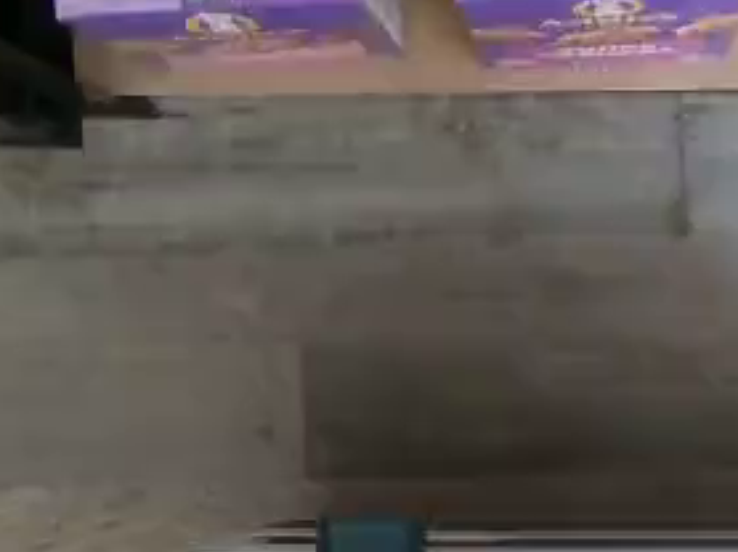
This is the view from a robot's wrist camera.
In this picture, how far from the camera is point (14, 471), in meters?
Maybe 1.060 meters.
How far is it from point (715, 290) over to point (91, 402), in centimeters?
It comes to 40.5 centimeters.
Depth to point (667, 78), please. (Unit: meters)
Close to 0.934 meters.
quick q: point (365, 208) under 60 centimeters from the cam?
no
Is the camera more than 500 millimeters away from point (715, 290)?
yes
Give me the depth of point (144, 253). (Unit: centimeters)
Around 104.9 centimeters.
